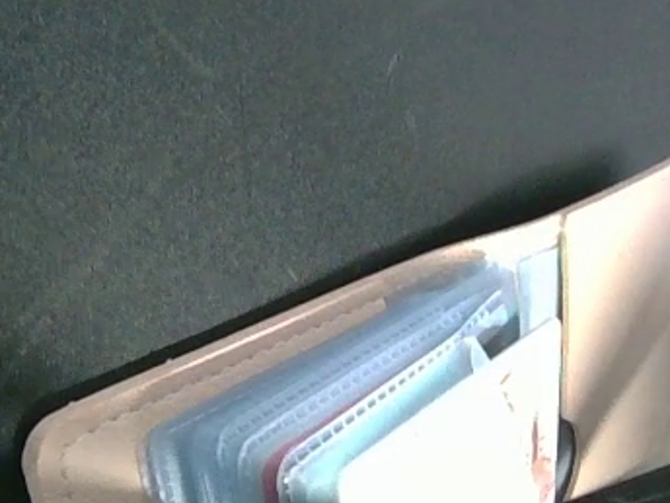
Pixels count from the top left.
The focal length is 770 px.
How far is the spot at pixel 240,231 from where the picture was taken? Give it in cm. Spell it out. ten centimetres
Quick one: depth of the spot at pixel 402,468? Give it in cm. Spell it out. ten centimetres
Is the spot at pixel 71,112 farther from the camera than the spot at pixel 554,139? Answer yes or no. no
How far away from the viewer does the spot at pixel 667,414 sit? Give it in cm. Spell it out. nineteen centimetres
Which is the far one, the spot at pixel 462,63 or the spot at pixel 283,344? the spot at pixel 462,63
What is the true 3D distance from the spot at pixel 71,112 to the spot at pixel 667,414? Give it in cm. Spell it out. sixteen centimetres
